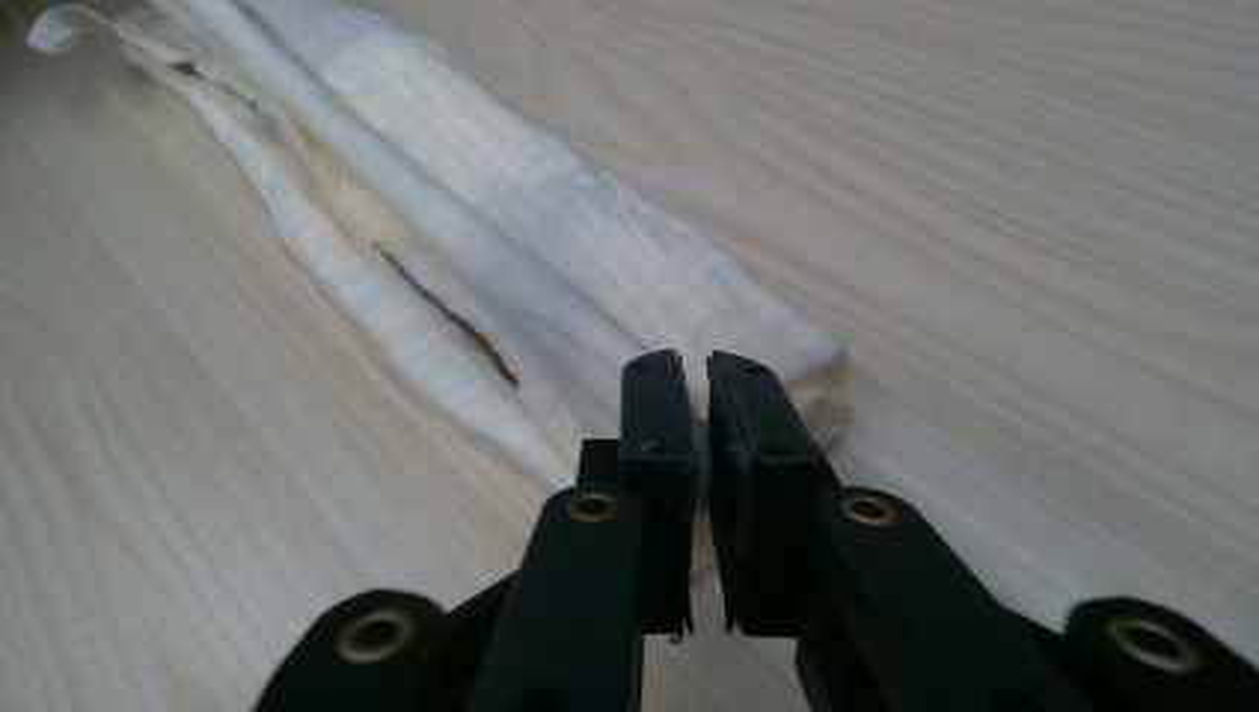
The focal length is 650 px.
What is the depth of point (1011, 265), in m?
0.155
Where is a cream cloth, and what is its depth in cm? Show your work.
Location: (455, 226)
Edges: (362, 335), (518, 114)
Span in pixels = sqrt((518 - 362)^2 + (335 - 114)^2) = 271 px
Real span: about 7.4 cm
Distance = focal length * real span / span in pixels = 650 * 7.4 / 271 = 17.7 cm
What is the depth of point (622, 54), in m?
0.217
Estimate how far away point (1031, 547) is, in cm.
12.1
